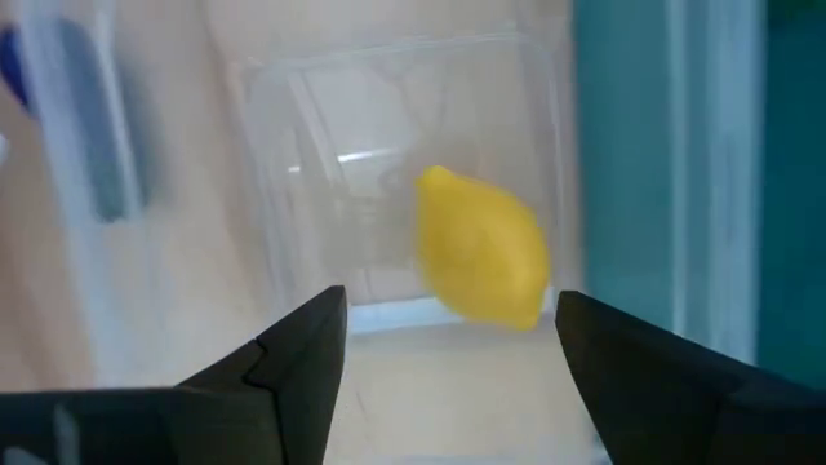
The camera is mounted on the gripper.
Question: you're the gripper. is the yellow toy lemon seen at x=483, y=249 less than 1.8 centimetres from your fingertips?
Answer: no

